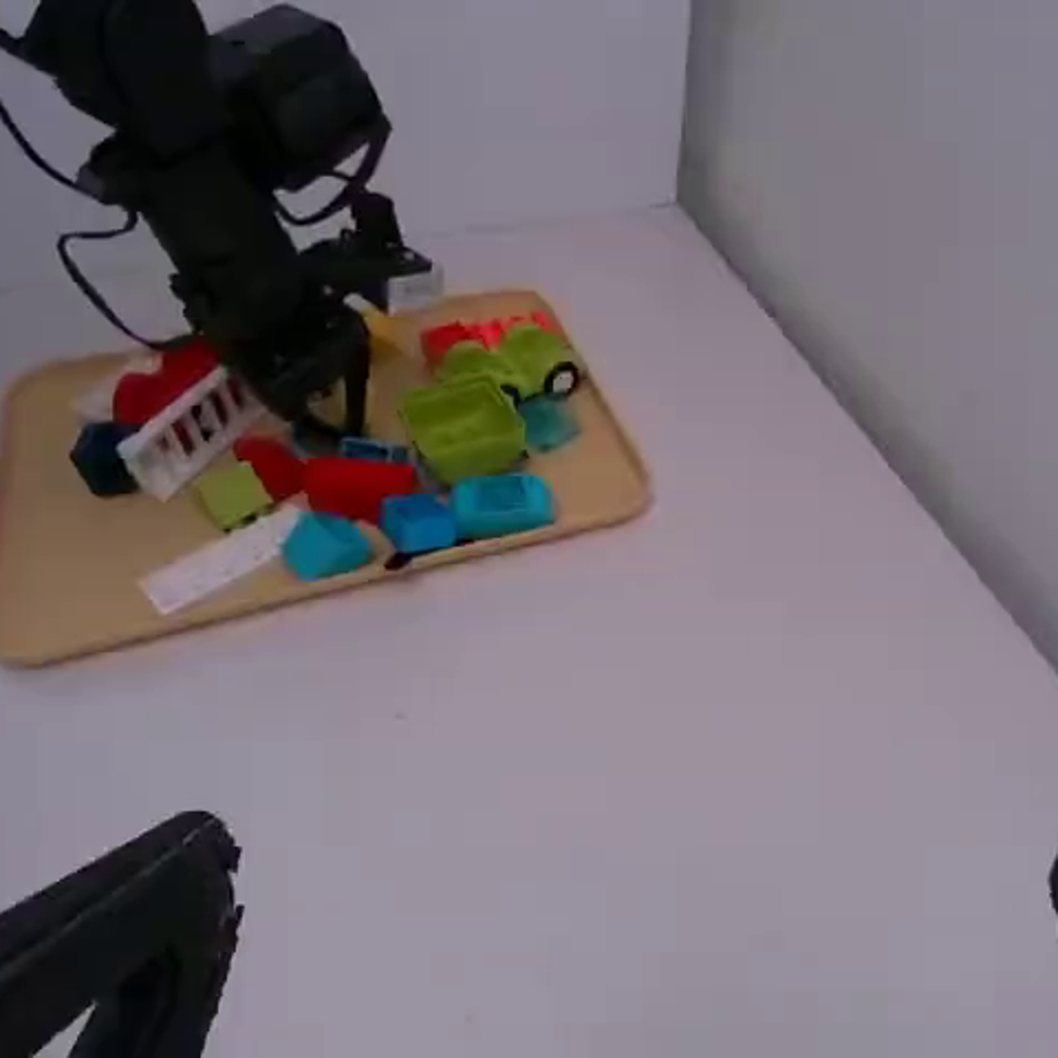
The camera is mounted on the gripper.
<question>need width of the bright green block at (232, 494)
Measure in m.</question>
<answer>0.034 metres.</answer>
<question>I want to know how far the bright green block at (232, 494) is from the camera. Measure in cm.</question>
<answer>50.0 centimetres.</answer>
